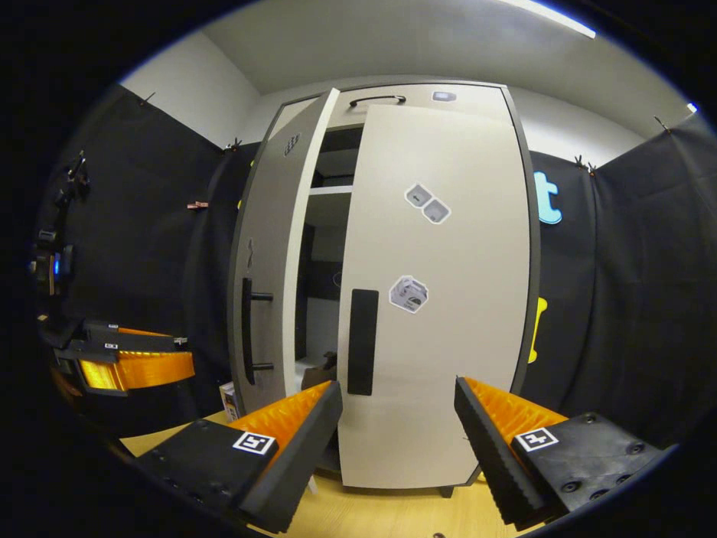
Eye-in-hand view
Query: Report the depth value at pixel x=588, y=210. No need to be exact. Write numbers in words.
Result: seventy-four centimetres
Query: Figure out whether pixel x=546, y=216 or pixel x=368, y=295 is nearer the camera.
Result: pixel x=368, y=295
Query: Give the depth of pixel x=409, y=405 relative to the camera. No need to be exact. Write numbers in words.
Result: twenty-six centimetres
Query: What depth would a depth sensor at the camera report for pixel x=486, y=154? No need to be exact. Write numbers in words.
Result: twenty-seven centimetres
